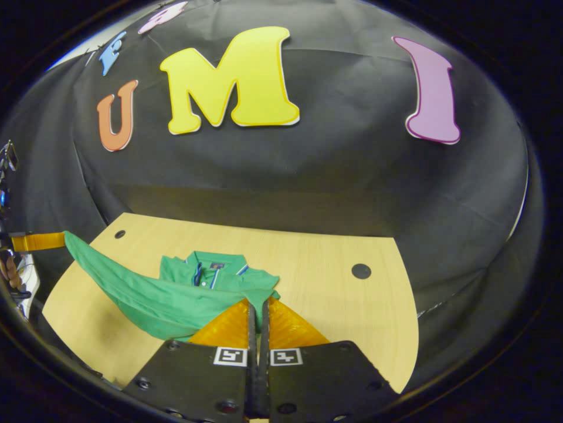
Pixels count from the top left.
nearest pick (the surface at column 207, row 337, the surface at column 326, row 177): The surface at column 207, row 337.
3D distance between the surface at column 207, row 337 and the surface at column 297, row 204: 42.4 cm.
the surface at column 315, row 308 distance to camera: 34.5 cm.
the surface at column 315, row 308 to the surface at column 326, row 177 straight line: 32.1 cm.
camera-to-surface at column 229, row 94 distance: 31.7 cm.
